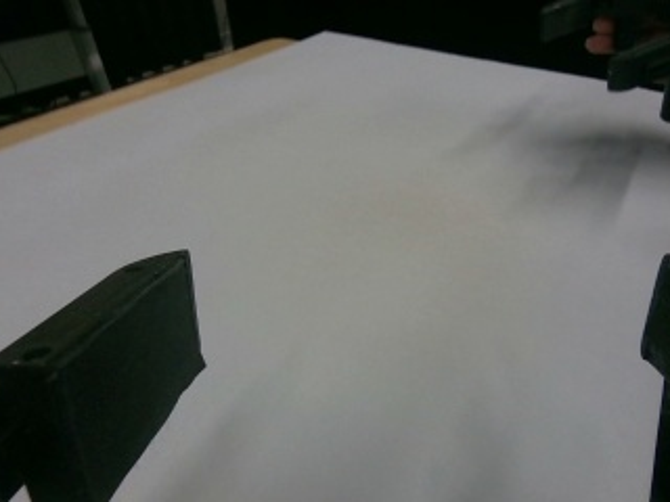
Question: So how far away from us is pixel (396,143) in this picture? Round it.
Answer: Somewhere near 16in.

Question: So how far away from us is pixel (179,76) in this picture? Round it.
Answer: Somewhere near 23in.

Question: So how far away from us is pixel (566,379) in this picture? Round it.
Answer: Somewhere near 8in.

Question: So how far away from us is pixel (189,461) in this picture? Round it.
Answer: Somewhere near 7in.

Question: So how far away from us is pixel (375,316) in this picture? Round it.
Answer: Somewhere near 10in.

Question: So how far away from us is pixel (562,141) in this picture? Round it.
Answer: Somewhere near 15in.

